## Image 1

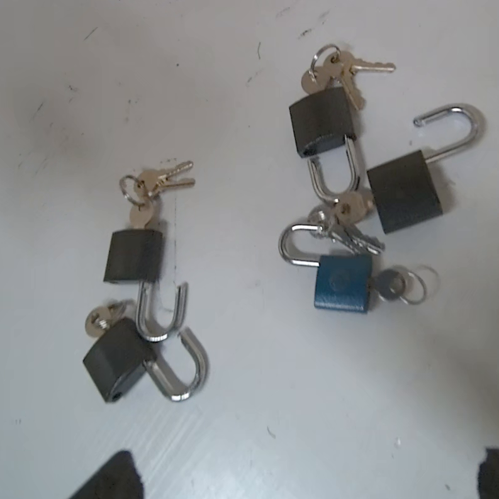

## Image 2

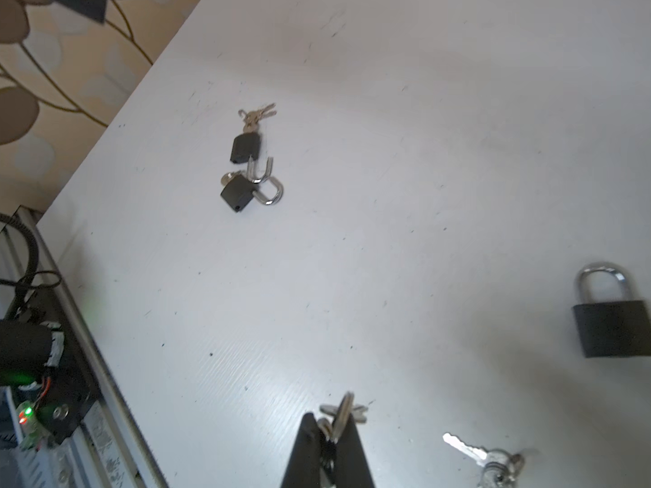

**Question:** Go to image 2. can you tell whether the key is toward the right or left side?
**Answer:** Right

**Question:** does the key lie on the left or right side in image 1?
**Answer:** Left

